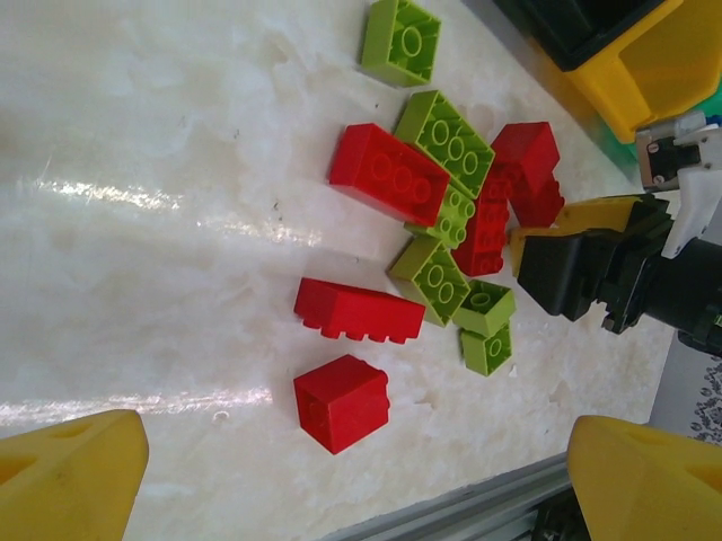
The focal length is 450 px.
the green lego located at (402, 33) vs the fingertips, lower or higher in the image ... Higher
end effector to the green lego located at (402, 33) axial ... 6.7 in
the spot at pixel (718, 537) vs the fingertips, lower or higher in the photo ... Lower
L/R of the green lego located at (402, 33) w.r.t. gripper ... Right
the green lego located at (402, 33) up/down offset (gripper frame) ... Up: 3.3 in
